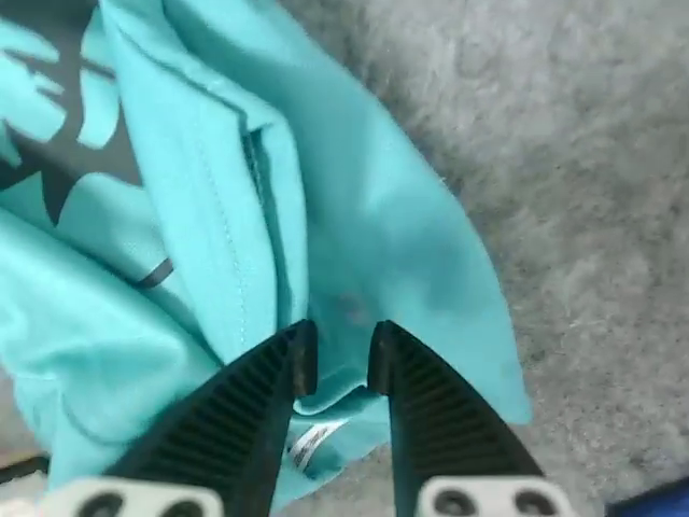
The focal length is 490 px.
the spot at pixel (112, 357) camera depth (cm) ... 17
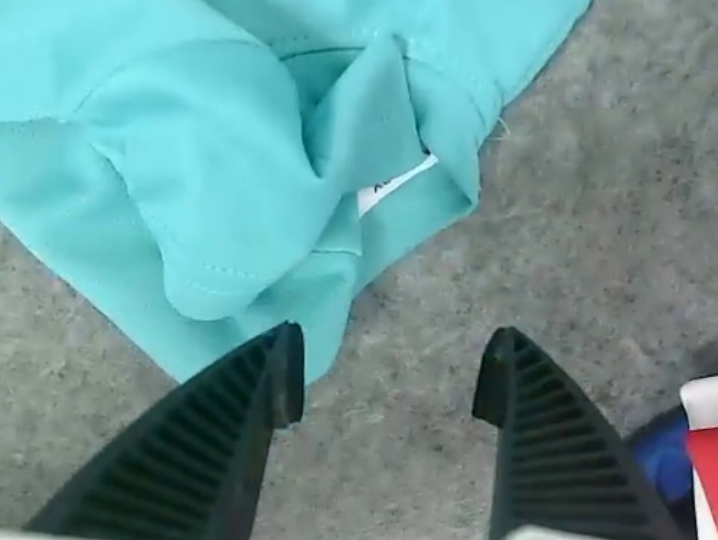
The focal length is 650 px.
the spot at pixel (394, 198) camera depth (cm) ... 20
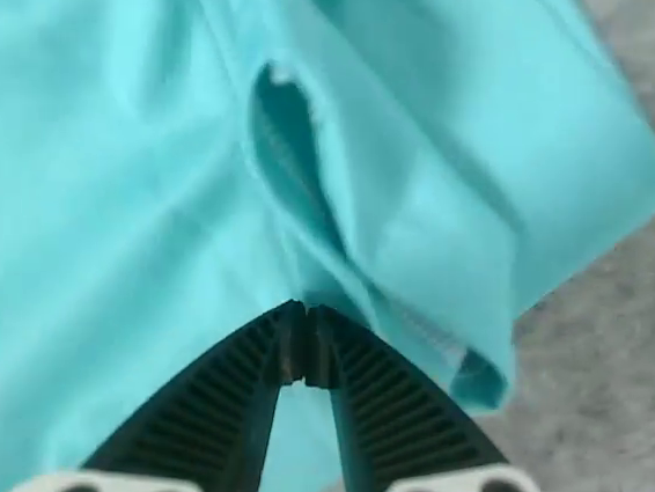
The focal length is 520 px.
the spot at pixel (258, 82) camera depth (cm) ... 11
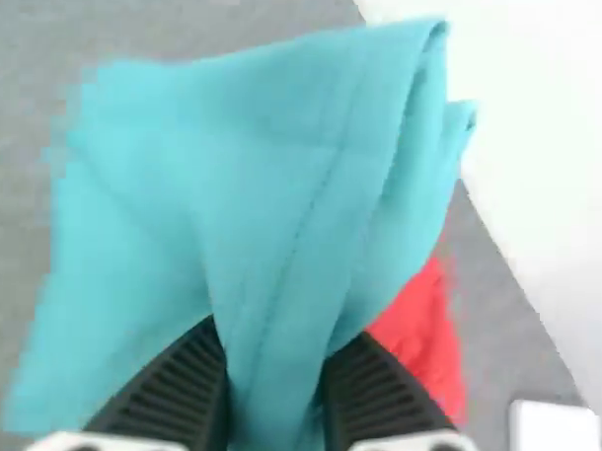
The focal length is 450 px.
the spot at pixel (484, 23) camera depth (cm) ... 26
